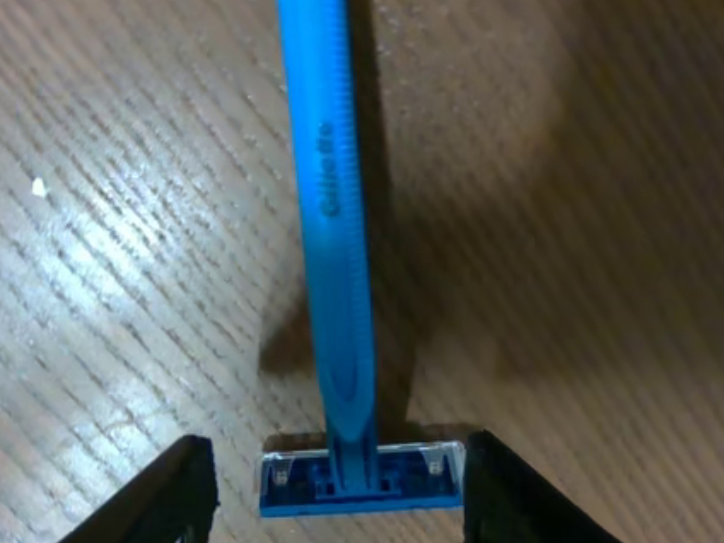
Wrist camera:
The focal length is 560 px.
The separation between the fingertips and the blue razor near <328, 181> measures 1.9 inches.
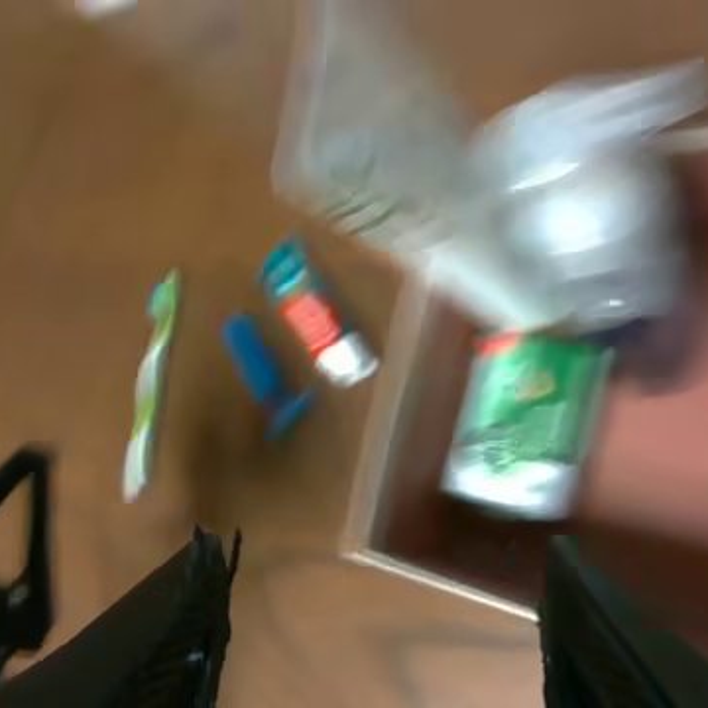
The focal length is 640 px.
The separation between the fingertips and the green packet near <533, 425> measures 8.8 inches.
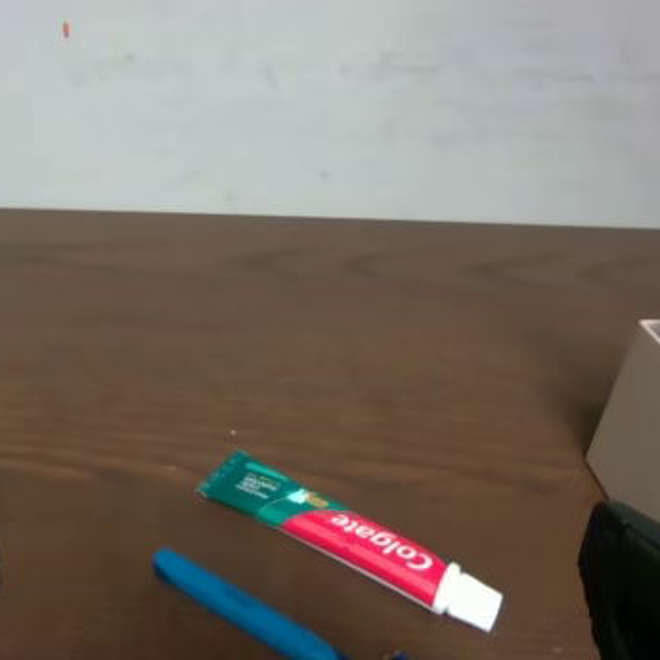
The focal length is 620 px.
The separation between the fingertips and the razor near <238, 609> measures 6.9 inches.
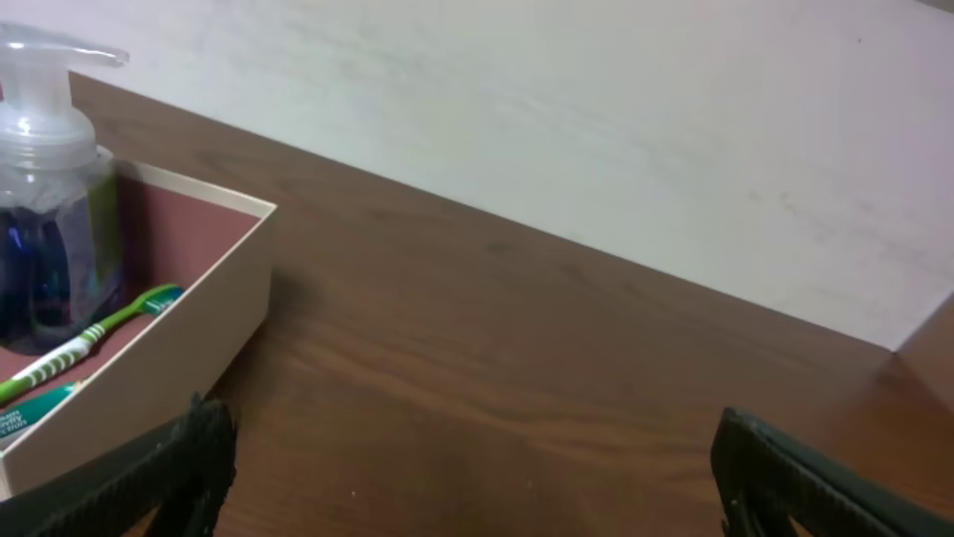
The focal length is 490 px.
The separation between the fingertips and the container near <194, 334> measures 7.7 inches.
